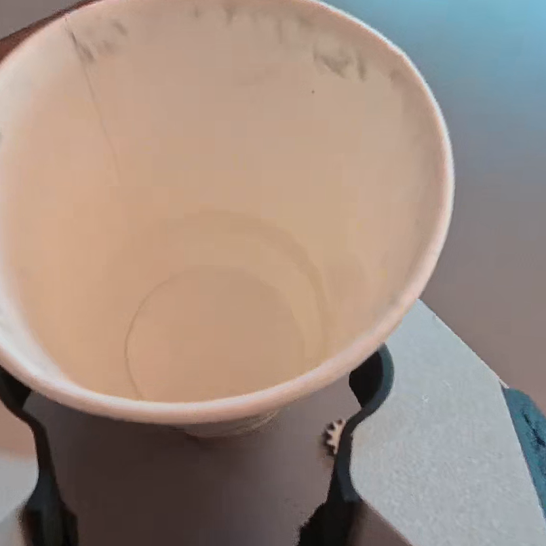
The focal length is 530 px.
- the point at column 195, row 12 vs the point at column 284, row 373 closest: the point at column 195, row 12
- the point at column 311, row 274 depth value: 13.4 cm
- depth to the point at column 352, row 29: 11.1 cm
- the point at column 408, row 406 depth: 8.8 cm
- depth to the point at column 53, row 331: 10.6 cm
